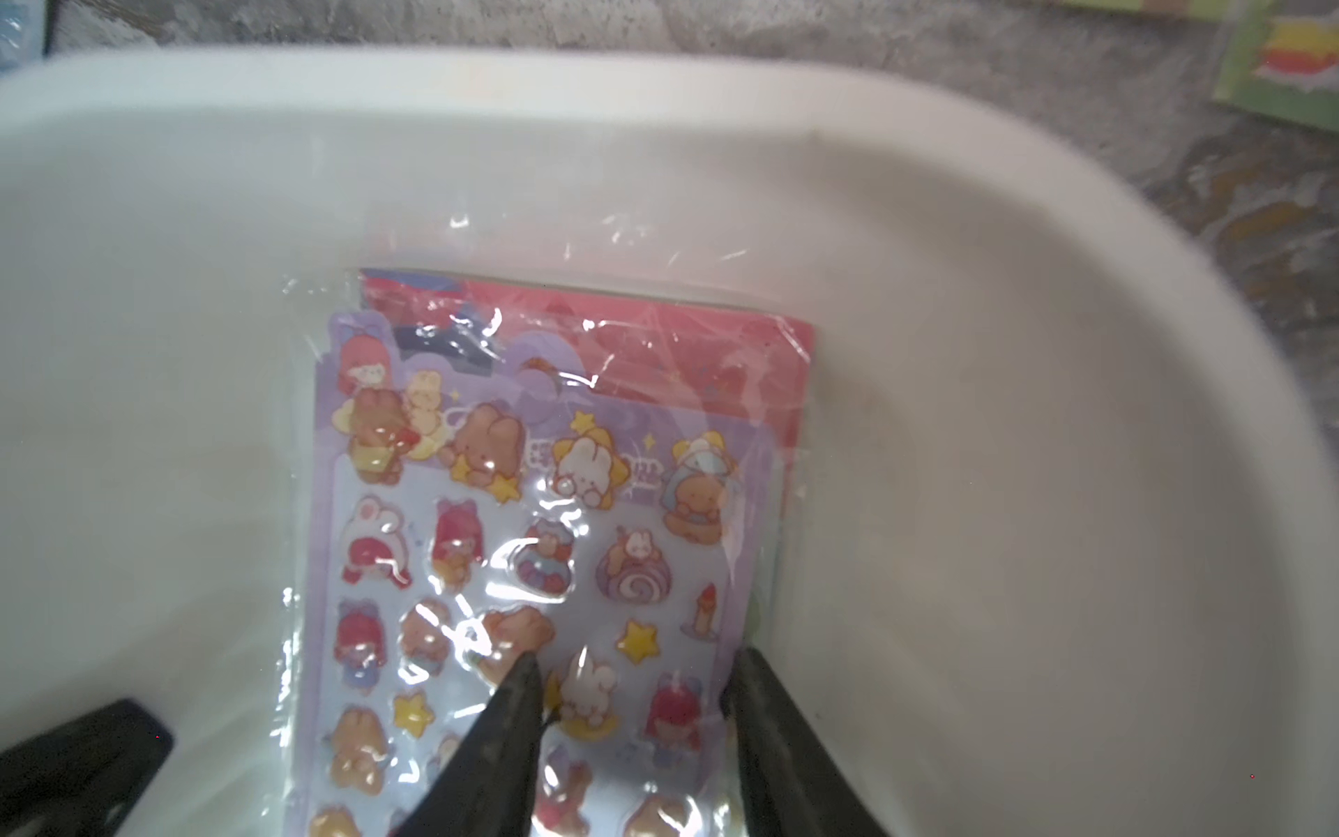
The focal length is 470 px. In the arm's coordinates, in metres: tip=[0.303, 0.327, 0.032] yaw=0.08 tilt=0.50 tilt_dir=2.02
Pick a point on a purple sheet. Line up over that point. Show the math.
Purple sheet: pixel (537, 508)
Where the gripper would land: (648, 672)
Gap right in the picture: about -0.023 m
Gap up in the picture: about 0.032 m
Picture right, in the arm's axes = (cos(yaw), sin(yaw)) = (cos(0.08), sin(0.08)) = (0.997, 0.080)
Picture up, in the arm's axes = (-sin(yaw), cos(yaw)) = (-0.080, 0.997)
Move = gap right * picture right + gap up * picture up = -0.023 * (0.997, 0.080) + 0.032 * (-0.080, 0.997) = (-0.025, 0.030) m
Goal = tip + move = (0.303, 0.327) + (-0.025, 0.030) = (0.278, 0.357) m
Distance to move = sqrt((-0.025)^2 + 0.030^2) = 0.039 m
Lined up before the move (within 0.02 m)? 0.039 >= 0.02, so no
